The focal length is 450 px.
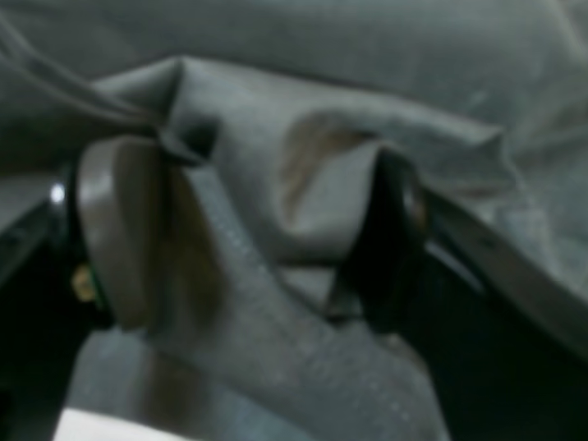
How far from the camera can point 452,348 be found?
7.9 cm

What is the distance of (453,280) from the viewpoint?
0.254ft

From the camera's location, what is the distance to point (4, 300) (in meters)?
0.07

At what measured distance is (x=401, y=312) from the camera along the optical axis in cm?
9.1

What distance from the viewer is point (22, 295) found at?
0.228ft

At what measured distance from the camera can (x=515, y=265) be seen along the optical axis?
0.244 feet

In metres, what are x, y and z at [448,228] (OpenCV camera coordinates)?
(0.027, 0.001, 0.082)

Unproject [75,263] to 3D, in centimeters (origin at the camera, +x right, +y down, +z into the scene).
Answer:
(-4.0, 0.8, 8.0)

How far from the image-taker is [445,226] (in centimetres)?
8.3

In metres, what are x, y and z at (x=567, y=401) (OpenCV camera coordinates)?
(0.034, 0.023, 0.060)

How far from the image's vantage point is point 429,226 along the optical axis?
0.09 meters

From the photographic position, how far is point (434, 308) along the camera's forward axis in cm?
8.3
